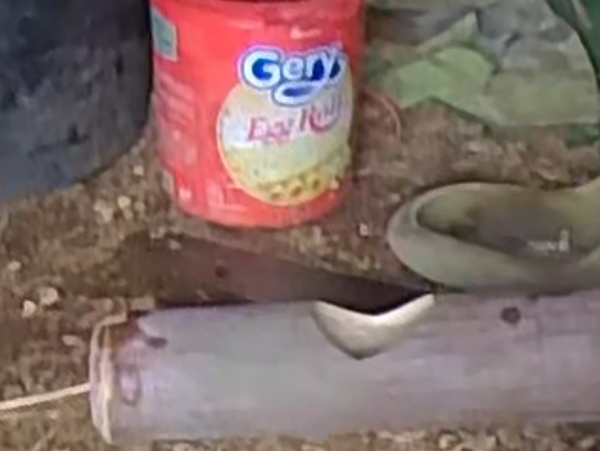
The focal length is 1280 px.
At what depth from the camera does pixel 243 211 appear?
0.806 meters

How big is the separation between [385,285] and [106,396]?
0.207 meters

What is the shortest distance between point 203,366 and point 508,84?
0.391 m

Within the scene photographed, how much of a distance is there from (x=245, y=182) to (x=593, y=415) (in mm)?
271

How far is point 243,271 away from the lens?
78.0cm

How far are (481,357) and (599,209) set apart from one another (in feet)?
0.714

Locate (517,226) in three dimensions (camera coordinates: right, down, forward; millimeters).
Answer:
(137, 1, 800)

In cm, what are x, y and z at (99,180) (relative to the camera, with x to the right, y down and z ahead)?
(-13.4, -3.0, 86.4)

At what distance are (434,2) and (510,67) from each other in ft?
0.257

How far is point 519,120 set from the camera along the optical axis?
2.963ft

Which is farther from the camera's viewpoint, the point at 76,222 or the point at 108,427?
the point at 76,222

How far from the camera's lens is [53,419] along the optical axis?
69.0 cm

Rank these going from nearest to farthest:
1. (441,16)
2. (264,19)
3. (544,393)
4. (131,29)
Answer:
(544,393)
(264,19)
(131,29)
(441,16)

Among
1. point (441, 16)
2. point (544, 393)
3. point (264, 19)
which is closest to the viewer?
point (544, 393)

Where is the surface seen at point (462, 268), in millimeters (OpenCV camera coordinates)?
(97, 25, 760)

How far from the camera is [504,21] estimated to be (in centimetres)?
97.4

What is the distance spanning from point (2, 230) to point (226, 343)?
0.241 metres

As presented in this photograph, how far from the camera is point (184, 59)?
29.87 inches

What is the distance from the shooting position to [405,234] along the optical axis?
0.784 meters

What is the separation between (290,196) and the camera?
81.1 cm

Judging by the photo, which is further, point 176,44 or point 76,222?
point 76,222

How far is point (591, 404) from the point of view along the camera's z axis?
625mm

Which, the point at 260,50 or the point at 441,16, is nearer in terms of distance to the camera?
the point at 260,50
